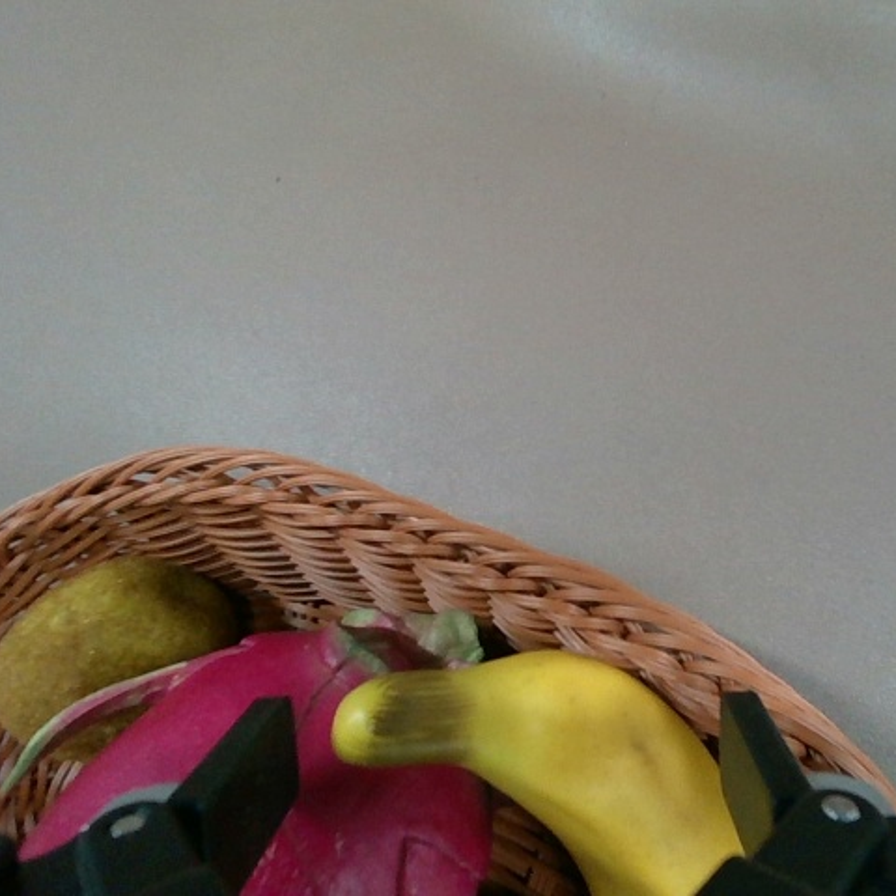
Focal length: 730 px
[request] Verify: TCP axis passes within 3.9 cm of the oval wicker basket at (310, 540).
[1] Yes
[2] No
[reply] 2
[request] Along the gripper's forward direction, how far do the fingertips have left to the oval wicker basket at (310, 540)?
[1] 9.4 cm
[2] 5.3 cm
[reply] 2
[request] Could you estimate how far the banana at (555, 727) is from the fingertips of the gripper?
[reply] 1.3 cm
